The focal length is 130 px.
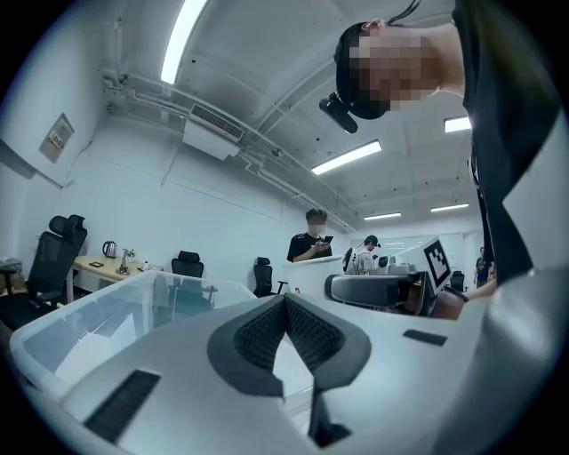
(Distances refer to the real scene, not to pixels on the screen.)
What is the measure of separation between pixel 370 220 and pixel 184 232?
6176mm

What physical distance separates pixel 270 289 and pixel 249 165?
2396mm

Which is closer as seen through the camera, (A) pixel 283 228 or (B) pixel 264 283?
(B) pixel 264 283

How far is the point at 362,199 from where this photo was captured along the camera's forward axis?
457.2 cm

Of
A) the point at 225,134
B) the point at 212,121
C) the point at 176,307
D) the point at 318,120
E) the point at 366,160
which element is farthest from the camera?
the point at 366,160

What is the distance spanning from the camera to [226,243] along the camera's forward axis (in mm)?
2400

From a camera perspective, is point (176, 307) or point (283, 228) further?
point (283, 228)

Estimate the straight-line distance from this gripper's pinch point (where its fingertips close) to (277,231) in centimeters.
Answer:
313.7

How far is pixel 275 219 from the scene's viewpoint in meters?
3.231

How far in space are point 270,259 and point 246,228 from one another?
882 mm

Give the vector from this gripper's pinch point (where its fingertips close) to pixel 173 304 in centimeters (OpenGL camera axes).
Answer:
(-50.3, -28.8, -33.6)

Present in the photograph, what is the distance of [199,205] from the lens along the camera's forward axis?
7.041 feet

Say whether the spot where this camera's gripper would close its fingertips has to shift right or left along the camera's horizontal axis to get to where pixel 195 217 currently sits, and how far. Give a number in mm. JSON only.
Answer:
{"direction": "left", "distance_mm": 1575}

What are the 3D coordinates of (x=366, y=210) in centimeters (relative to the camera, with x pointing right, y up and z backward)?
(330.3, 72.0, -491.7)

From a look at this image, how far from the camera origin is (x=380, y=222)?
15.820ft

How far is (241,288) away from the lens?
1.931 feet

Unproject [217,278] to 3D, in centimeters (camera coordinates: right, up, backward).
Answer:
(-121.8, -91.6, -218.4)

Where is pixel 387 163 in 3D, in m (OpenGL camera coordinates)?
(2.554, 1.605, -2.693)

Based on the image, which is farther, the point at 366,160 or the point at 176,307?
the point at 366,160

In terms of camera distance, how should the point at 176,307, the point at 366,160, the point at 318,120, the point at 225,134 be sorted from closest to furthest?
the point at 176,307
the point at 225,134
the point at 318,120
the point at 366,160

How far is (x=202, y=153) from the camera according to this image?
7.234 ft

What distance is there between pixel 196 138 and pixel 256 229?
2.084 meters

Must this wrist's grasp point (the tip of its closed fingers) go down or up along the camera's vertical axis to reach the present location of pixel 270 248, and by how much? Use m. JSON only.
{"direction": "down", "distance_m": 0.418}

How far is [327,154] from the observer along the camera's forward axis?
9.193 ft

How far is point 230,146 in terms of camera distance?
1939mm

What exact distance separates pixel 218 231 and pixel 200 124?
5.977 ft

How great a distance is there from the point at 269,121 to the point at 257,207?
175.9 centimetres
